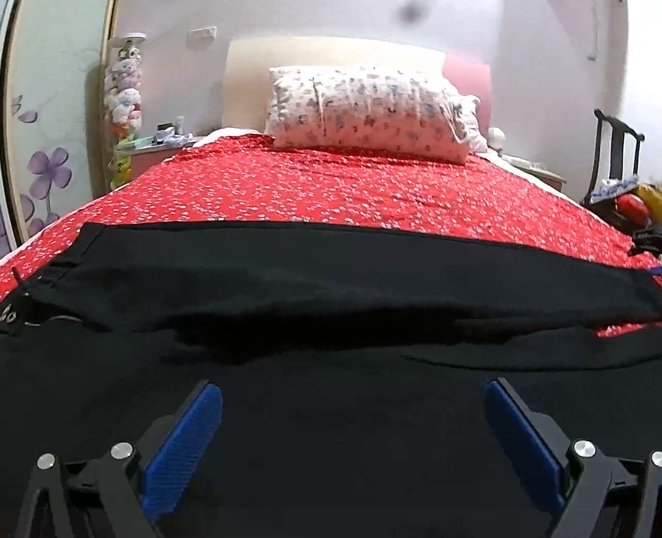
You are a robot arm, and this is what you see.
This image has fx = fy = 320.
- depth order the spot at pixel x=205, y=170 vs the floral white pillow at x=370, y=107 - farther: the floral white pillow at x=370, y=107
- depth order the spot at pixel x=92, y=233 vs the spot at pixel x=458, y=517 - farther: the spot at pixel x=92, y=233
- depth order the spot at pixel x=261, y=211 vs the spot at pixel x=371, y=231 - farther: the spot at pixel x=261, y=211
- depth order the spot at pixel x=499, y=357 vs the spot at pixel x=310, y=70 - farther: the spot at pixel x=310, y=70
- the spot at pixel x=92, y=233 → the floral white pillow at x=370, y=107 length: 891 millimeters
